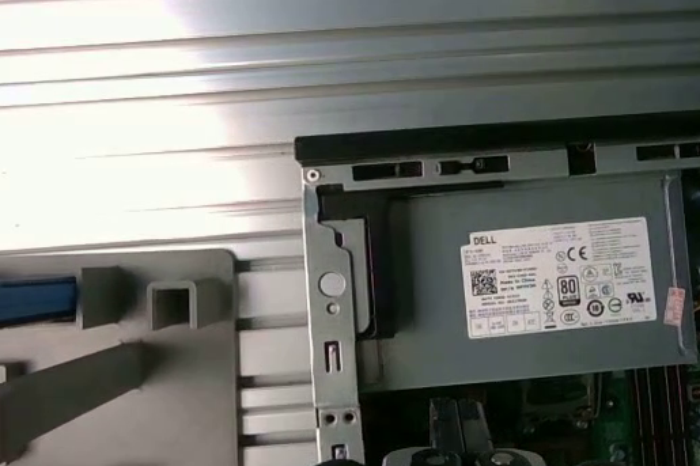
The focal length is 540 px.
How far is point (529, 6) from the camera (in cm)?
38.7
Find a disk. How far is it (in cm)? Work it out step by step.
Pixel: (30, 295)
Edge pixels: (32, 280), (33, 322)
Size in the image = √((33 − 32)² + (322 − 280)²) = 42 px
True size ≈ 2.3 cm
Depth = focal length × true size ÷ size in the image = 540 × 2.3 ÷ 42 = 29.6 cm
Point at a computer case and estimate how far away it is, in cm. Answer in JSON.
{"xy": [321, 292], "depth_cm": 20.0}
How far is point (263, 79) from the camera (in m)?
0.378
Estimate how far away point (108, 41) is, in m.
0.376
